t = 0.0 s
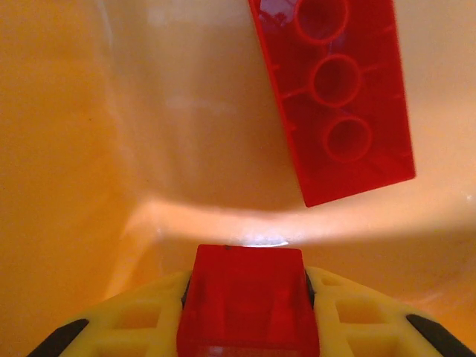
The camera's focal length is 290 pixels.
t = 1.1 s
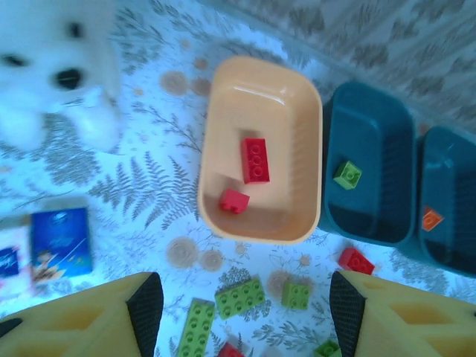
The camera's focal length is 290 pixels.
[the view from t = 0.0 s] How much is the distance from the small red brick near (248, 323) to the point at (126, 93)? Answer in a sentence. The real-world distance between the small red brick near (248, 323) and the point at (126, 93) is approximately 7.9 cm.
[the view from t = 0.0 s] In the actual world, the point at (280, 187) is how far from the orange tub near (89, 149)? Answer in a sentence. From the point at (280, 187) to the orange tub near (89, 149) it is 6.5 cm.
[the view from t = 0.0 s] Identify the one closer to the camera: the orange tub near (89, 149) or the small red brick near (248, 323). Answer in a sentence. Measured from the camera, the closer of the orange tub near (89, 149) and the small red brick near (248, 323) is the small red brick.
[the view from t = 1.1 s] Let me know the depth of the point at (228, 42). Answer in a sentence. From where the picture was taken, the point at (228, 42) is about 46.3 cm away.
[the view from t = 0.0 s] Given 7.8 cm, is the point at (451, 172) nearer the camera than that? no
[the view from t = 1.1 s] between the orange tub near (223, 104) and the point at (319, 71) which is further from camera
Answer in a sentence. For the orange tub near (223, 104) versus the point at (319, 71), the deeper object is the point at (319, 71).
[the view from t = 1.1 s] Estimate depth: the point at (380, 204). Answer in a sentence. The distance from the camera to the point at (380, 204) is 49.2 cm.
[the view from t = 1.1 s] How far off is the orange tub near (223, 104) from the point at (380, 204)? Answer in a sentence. The distance separating the point at (380, 204) and the orange tub near (223, 104) is roughly 31.1 cm.
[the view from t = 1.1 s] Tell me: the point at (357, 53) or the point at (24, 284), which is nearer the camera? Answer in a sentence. Of the point at (357, 53) and the point at (24, 284), the lower depth value goes to the point at (24, 284).
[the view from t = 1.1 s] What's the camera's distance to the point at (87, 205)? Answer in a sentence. The point at (87, 205) lies at roughly 34.8 cm from the camera.
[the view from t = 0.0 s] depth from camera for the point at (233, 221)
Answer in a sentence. From where the picture was taken, the point at (233, 221) is about 11.4 cm away.
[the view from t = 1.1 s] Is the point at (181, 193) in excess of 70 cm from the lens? no
